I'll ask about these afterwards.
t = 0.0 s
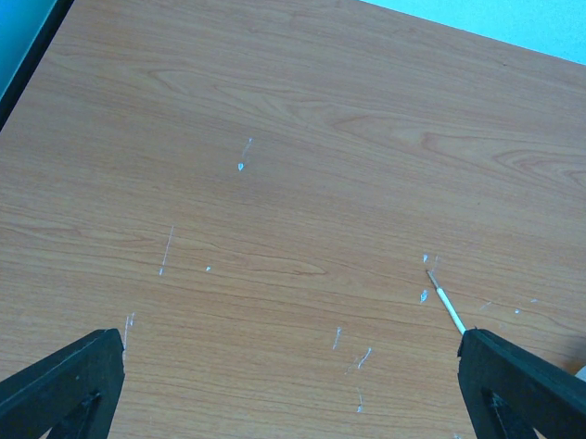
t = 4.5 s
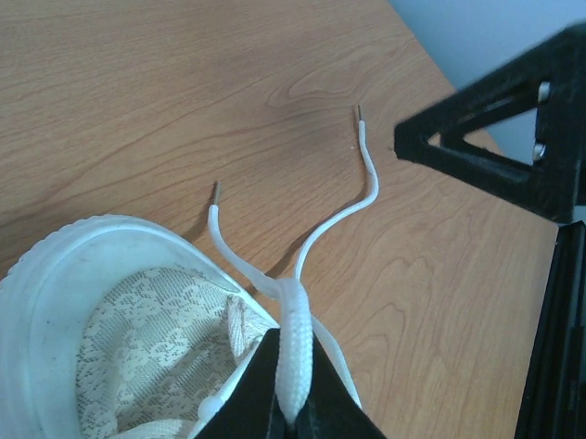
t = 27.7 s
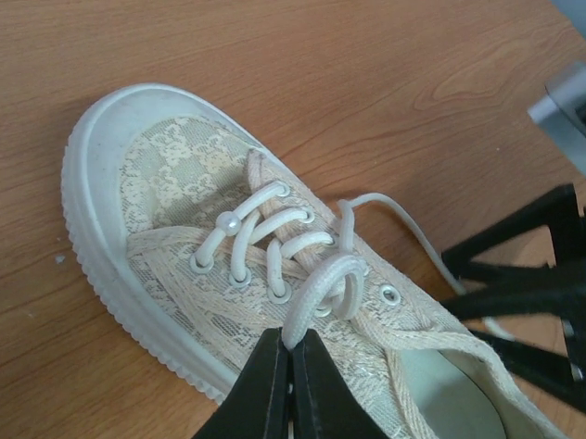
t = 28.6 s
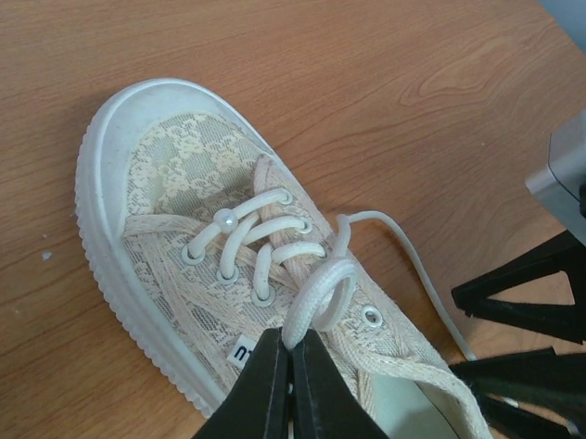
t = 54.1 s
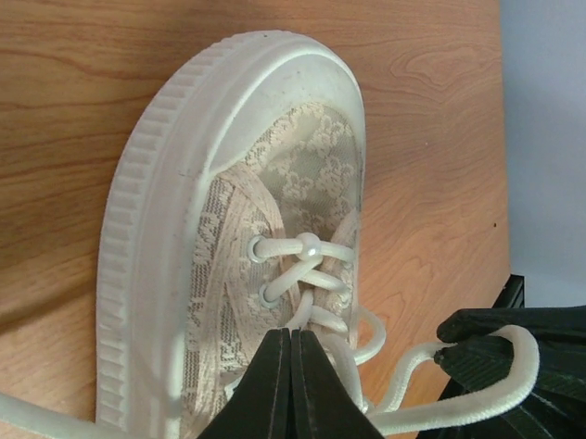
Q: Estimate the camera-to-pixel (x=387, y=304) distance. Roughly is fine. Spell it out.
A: Two hundred seventy-nine millimetres.
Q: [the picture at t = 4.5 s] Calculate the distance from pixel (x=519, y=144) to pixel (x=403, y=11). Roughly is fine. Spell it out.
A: Two hundred sixty millimetres.
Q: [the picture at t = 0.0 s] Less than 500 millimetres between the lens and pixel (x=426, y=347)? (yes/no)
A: Yes.
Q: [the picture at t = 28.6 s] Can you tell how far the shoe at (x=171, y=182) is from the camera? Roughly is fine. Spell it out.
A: One hundred fifty-eight millimetres.
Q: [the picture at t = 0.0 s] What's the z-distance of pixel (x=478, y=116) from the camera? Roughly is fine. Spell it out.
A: Four hundred forty-seven millimetres.
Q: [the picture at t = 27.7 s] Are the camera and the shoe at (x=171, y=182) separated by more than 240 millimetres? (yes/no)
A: No.
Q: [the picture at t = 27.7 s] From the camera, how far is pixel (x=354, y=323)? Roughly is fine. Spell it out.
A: One hundred twenty-one millimetres.
